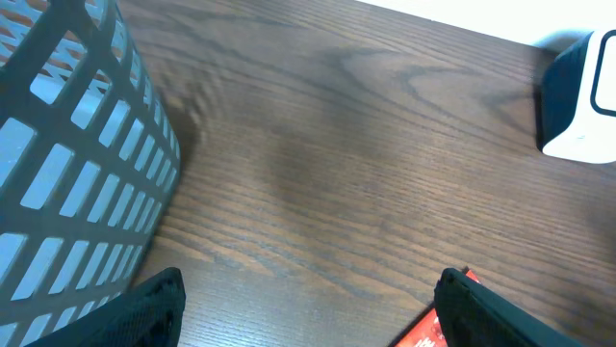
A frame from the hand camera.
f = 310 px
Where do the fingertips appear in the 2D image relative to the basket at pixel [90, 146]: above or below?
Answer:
below
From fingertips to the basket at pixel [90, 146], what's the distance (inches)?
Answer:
4.8
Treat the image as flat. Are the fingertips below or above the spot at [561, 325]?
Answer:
above
